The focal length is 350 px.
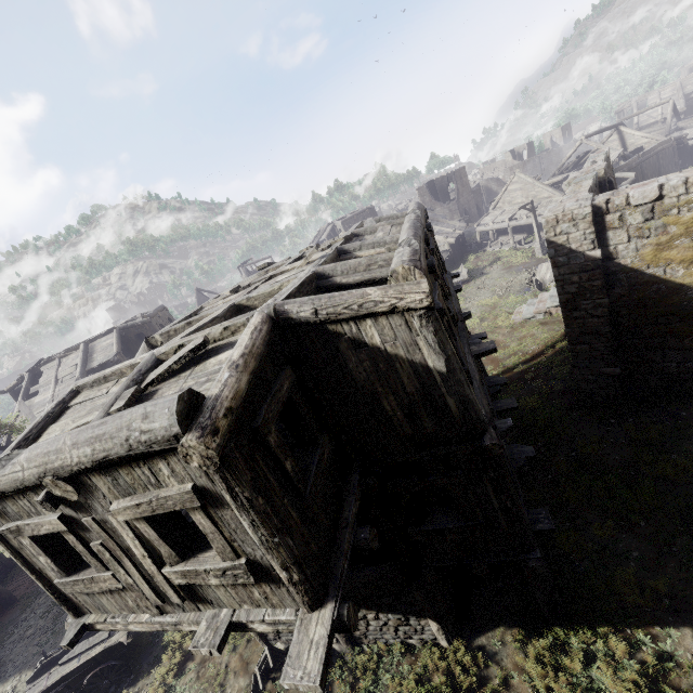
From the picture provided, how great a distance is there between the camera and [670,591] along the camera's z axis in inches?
273

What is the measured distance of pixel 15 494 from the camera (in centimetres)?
462

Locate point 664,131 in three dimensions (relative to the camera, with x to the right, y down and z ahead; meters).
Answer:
(35.74, -24.17, 38.97)

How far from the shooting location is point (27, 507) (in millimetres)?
4715

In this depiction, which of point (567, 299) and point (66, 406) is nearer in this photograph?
point (66, 406)

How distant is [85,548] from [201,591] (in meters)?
1.73

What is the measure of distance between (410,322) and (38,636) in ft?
66.9

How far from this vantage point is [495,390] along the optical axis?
10.7 meters

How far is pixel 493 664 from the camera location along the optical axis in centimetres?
702

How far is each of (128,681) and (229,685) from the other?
3.79 m

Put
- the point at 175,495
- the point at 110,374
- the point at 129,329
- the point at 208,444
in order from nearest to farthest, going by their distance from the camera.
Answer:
the point at 208,444
the point at 175,495
the point at 110,374
the point at 129,329

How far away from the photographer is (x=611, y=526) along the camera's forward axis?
28.7 ft

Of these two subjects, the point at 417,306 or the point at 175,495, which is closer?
the point at 175,495

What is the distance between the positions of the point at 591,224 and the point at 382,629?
12109 mm

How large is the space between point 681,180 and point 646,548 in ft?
29.8

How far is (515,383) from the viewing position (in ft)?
55.0

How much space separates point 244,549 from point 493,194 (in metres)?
88.6

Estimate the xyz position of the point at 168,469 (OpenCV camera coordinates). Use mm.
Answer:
(-1934, 1334, 3762)

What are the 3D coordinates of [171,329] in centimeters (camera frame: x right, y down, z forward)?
(-436, -42, 865)

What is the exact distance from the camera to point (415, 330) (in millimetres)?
4938

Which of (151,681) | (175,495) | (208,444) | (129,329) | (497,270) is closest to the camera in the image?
(208,444)

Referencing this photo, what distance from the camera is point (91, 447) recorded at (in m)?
3.78

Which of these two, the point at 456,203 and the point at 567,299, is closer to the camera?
the point at 567,299
